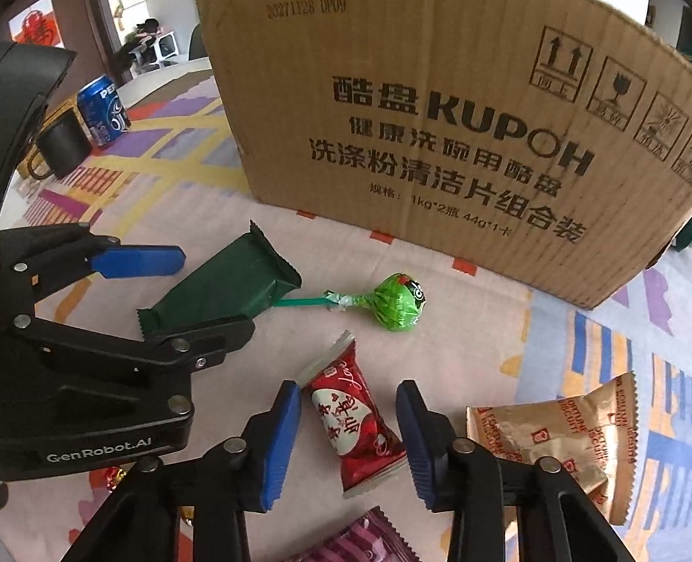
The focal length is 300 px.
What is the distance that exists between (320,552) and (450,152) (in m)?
0.166

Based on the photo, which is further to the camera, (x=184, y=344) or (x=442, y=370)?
(x=442, y=370)

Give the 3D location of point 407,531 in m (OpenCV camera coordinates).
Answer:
(0.025, 0.101, 0.090)

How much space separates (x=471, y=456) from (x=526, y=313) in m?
0.104

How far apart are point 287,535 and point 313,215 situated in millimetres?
172

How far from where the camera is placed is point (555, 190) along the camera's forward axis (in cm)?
9.6

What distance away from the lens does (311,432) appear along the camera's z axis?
0.116 m

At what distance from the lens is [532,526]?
0.045m

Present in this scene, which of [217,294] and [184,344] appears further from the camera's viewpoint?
[217,294]

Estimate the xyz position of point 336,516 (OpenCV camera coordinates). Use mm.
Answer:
(-4, 95, 96)

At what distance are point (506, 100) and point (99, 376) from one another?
0.164m

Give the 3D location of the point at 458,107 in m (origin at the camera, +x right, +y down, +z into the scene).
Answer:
(0.040, -0.063, 0.090)

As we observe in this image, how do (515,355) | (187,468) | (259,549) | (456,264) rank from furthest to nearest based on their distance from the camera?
(456,264), (515,355), (259,549), (187,468)

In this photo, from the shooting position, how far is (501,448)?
0.094 metres

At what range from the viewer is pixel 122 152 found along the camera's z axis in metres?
0.288

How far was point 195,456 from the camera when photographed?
110 millimetres

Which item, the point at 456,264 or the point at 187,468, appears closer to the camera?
the point at 187,468

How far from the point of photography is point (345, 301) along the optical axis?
13.9 cm

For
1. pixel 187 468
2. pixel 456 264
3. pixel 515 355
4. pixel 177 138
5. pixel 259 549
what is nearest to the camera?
pixel 187 468

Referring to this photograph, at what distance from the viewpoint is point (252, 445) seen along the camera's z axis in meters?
0.072

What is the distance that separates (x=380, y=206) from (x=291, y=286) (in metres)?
0.061

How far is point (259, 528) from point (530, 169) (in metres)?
0.183

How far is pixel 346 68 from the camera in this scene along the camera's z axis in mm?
94
